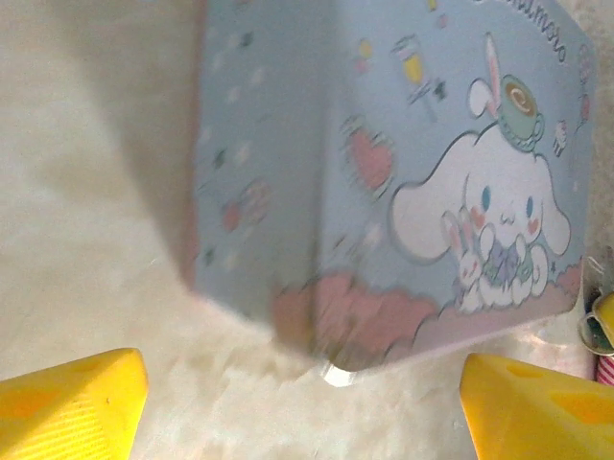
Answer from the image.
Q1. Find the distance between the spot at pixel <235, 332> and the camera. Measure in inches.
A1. Roughly 5.9 in.

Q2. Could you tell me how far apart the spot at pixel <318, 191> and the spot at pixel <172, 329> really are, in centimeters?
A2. Roughly 8.6 cm.

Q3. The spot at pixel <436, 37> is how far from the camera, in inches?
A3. Roughly 3.9 in.

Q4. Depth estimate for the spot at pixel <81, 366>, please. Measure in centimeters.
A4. Roughly 8.0 cm.

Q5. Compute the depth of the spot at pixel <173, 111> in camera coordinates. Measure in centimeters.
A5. Roughly 13.2 cm.

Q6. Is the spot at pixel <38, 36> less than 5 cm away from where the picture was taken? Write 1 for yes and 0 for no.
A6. 0

